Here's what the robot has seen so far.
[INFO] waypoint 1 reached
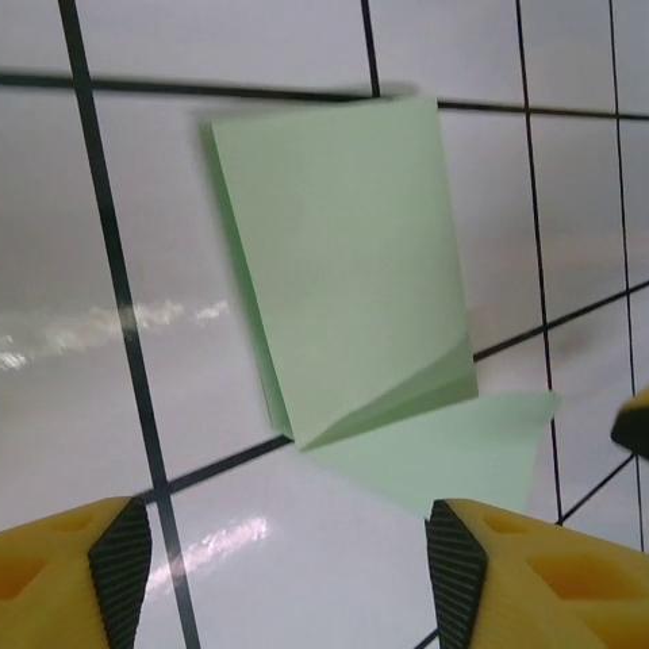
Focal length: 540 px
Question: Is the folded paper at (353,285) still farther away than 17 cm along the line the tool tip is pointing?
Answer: no

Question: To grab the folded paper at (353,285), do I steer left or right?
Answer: right

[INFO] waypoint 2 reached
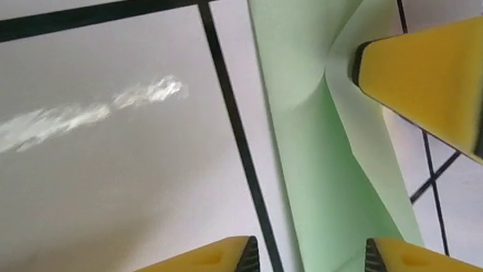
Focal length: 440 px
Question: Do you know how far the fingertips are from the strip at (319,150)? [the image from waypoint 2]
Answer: 5.5 cm

